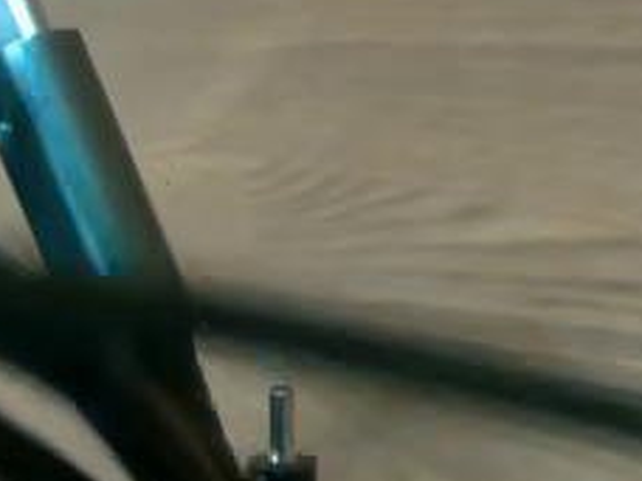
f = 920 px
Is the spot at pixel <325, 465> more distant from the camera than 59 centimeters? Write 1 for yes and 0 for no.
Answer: 0
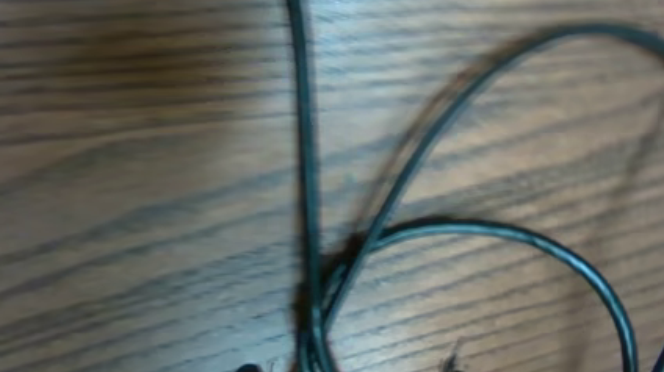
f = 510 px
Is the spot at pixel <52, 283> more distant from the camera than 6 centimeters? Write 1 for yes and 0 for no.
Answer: 1
